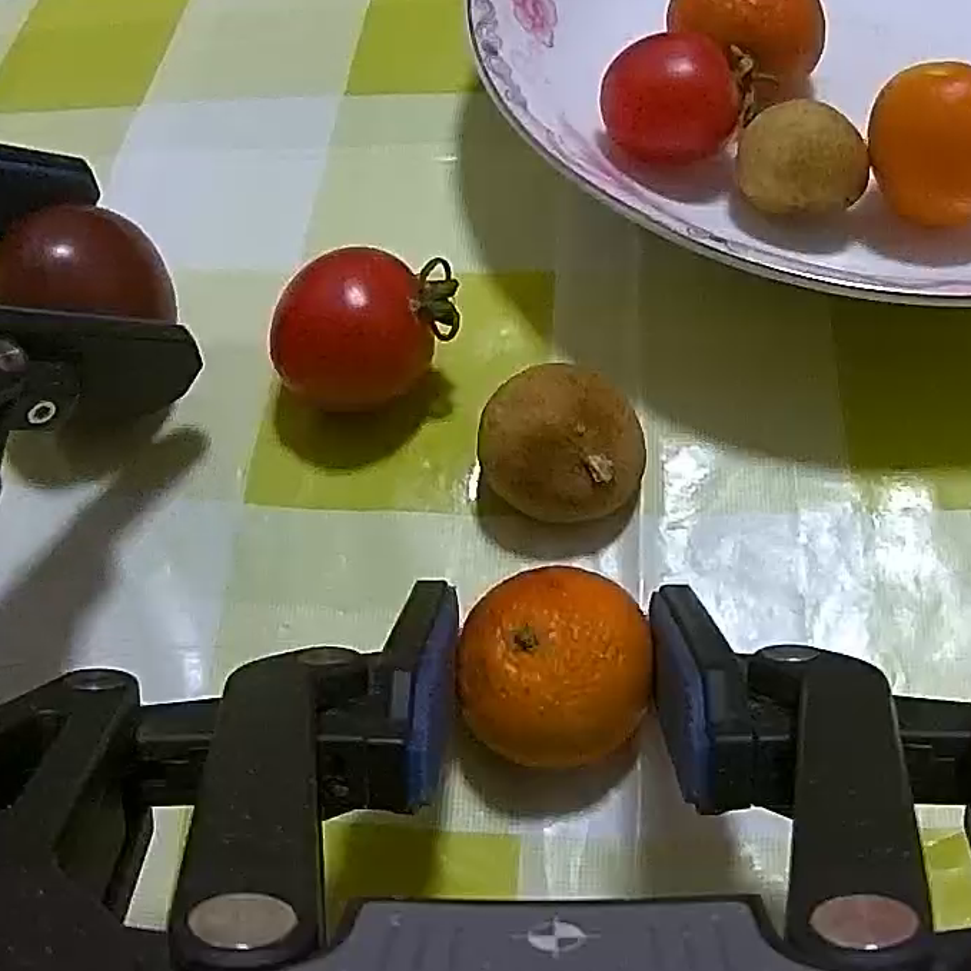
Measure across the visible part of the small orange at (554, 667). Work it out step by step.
True size ≈ 2.8 cm
Opposite edges: (554, 565), (554, 767)
Apparent size = 767 - 565 = 202 px
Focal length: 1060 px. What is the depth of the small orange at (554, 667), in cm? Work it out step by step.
Distance = focal length · true size / apparent size = 1060 · 2.8 / 202 = 14.7 cm
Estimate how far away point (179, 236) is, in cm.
23.4
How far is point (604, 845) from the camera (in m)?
0.153
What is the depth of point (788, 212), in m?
0.207
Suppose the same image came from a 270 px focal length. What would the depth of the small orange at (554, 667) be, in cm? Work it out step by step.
Distance = focal length · true size / apparent size = 270 · 2.8 / 202 = 3.7 cm
